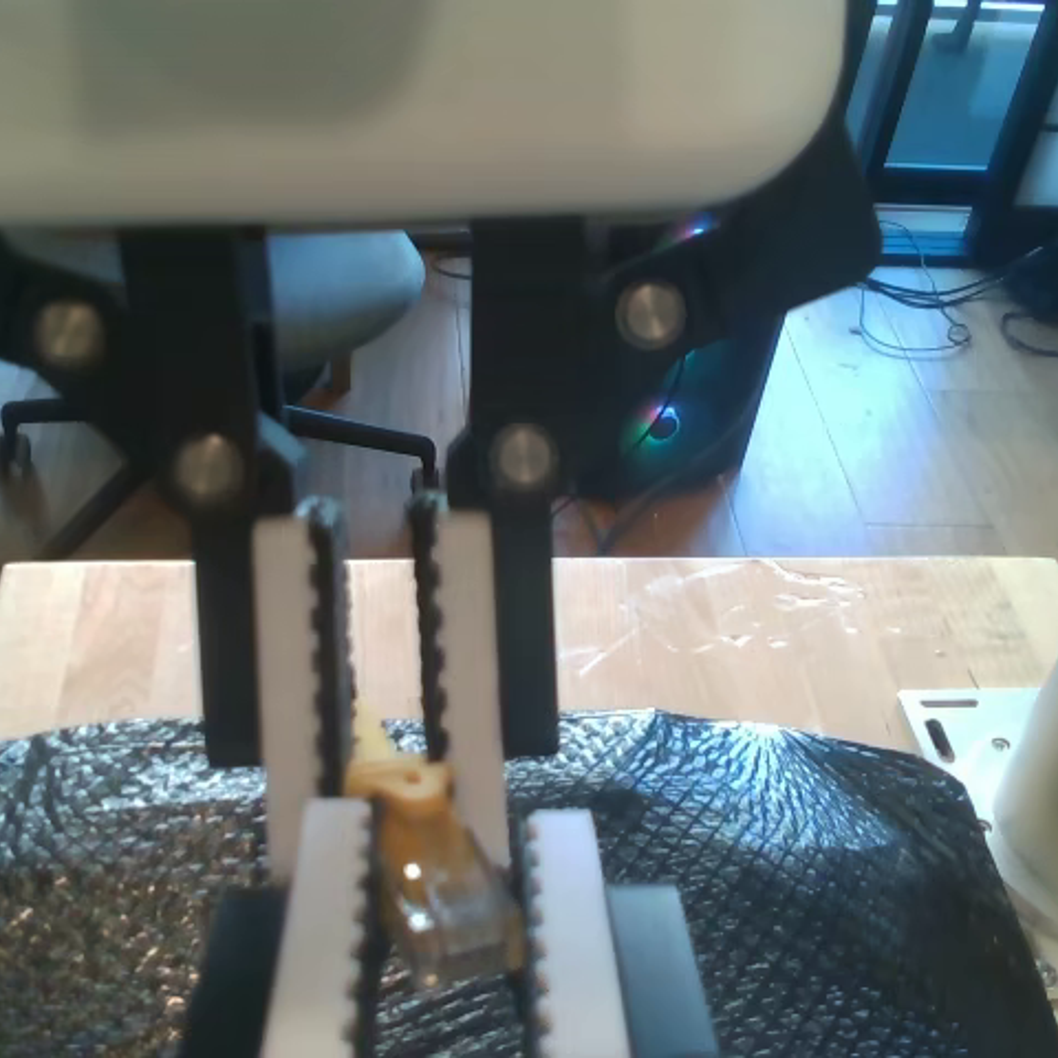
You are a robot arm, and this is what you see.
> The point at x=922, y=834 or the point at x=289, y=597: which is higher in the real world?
the point at x=289, y=597
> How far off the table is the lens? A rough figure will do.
around 499 mm
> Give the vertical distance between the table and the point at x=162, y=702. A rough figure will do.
around 0 mm
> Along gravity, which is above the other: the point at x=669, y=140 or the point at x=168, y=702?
the point at x=669, y=140
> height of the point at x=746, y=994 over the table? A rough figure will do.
around 73 mm
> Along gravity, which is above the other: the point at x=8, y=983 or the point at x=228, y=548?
the point at x=228, y=548
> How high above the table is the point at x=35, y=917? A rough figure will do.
around 80 mm
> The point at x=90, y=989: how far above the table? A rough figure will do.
around 75 mm
